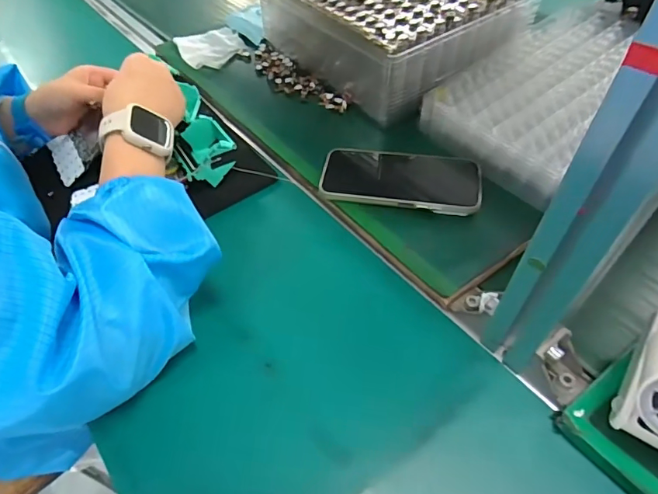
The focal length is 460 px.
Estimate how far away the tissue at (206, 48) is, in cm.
70.3
